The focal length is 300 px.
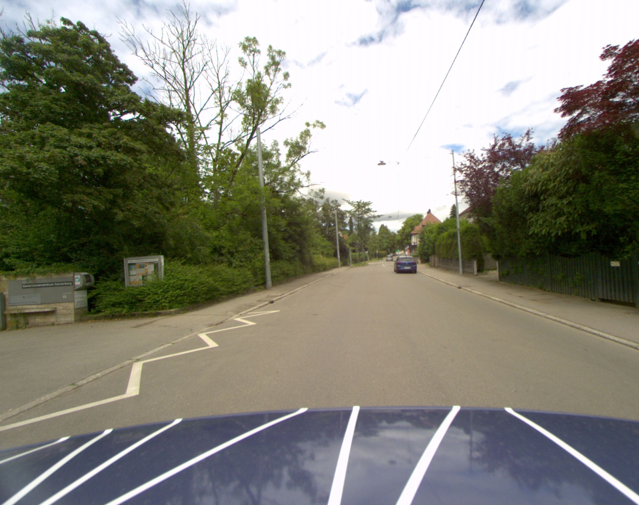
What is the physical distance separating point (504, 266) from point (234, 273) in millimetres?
12478

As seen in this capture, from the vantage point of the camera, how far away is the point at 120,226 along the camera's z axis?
10501mm

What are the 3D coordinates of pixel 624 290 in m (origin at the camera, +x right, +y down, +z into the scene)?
(7.40, 0.91, 6.22)

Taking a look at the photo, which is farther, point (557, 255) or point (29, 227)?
point (29, 227)

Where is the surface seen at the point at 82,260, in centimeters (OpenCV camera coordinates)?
(-765, 29, 1090)

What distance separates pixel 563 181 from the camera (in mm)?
7019

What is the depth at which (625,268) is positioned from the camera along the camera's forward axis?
619cm

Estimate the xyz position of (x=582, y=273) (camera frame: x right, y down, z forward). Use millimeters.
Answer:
(7503, 601, 7489)

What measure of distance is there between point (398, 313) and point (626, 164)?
599 centimetres

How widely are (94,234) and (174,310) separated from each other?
3.84 metres

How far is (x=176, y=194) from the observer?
1268cm

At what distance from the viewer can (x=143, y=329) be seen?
28.3 ft

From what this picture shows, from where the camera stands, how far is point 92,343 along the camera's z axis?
7.34 m

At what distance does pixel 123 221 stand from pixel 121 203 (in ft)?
2.83

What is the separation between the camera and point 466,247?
17216 mm

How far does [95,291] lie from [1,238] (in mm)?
3893

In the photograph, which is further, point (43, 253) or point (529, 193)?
point (43, 253)

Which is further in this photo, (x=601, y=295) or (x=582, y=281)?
(x=582, y=281)

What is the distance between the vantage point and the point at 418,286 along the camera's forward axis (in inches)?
587

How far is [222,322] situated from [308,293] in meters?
6.52

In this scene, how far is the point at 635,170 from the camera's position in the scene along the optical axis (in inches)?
202

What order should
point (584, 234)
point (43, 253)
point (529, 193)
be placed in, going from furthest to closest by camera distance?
point (43, 253) → point (529, 193) → point (584, 234)

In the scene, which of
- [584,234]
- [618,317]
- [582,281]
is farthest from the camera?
[582,281]
